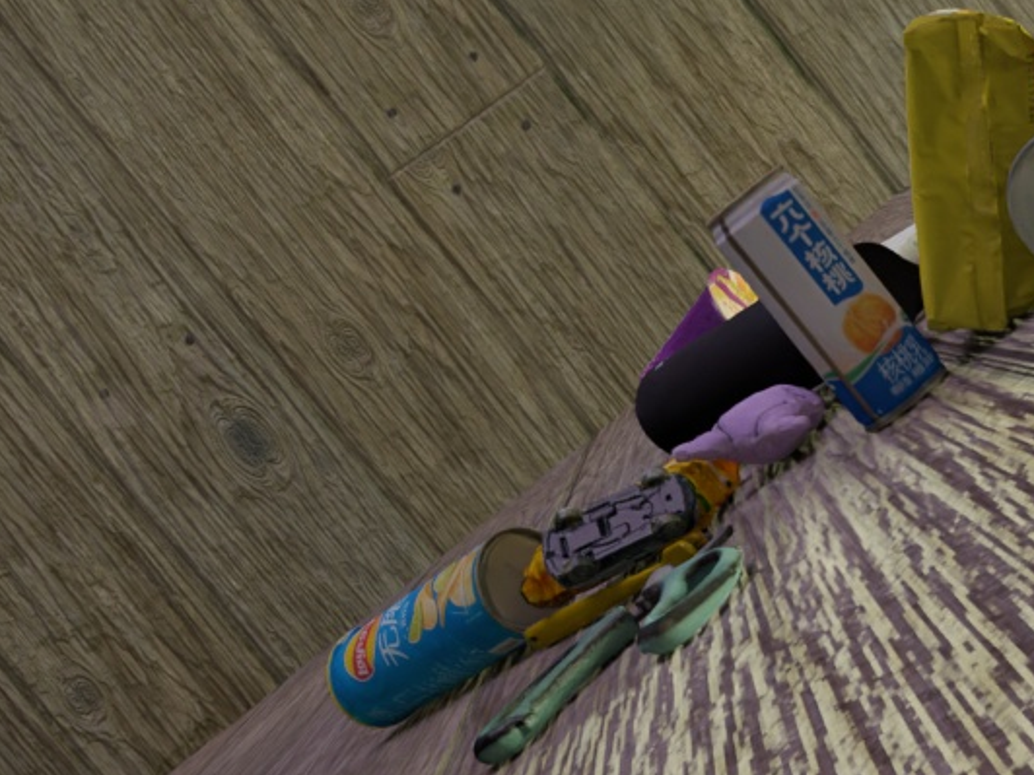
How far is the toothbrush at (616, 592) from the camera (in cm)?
97.7
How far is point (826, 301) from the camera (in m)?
0.867
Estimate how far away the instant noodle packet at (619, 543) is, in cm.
104.9
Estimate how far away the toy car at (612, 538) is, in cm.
97.1
